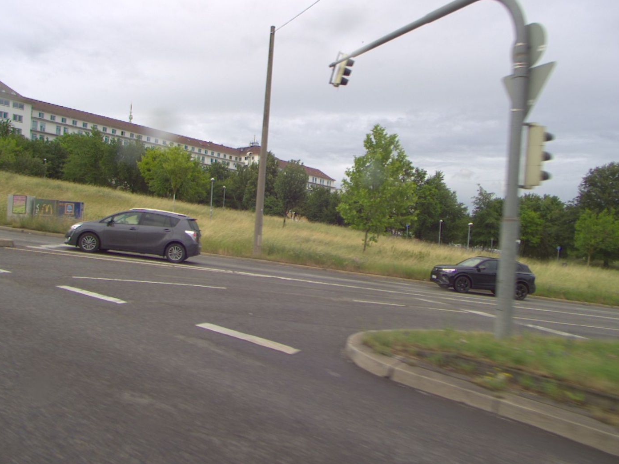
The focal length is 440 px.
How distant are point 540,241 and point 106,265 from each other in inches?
2879

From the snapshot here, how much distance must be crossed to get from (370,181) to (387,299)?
15468 mm

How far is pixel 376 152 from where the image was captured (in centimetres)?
2519

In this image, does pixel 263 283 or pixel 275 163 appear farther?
pixel 275 163

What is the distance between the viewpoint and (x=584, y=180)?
64.2 m

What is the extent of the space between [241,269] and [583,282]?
24434mm

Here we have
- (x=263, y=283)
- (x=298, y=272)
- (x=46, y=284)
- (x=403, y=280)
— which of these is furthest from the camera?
(x=403, y=280)

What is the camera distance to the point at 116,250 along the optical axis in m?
14.1

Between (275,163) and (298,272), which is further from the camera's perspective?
(275,163)

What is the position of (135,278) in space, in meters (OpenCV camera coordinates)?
(-3.81, 0.98, 9.43)

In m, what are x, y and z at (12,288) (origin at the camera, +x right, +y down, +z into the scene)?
(-4.67, 0.85, 6.69)

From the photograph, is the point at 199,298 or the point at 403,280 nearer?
the point at 199,298

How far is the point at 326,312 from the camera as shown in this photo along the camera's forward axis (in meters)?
8.05

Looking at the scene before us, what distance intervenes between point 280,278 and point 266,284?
2.30 meters

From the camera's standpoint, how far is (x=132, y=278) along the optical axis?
9386 millimetres

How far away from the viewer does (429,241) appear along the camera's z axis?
214ft

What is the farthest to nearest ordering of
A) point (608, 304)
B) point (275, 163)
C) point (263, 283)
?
point (275, 163) > point (608, 304) > point (263, 283)

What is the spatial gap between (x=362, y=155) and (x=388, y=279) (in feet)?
30.4

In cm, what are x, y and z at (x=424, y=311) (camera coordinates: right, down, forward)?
(263, 177, 1020)

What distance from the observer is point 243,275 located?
13293mm

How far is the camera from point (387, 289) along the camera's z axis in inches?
612

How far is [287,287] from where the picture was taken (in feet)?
37.2

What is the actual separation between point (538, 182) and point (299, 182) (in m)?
36.0
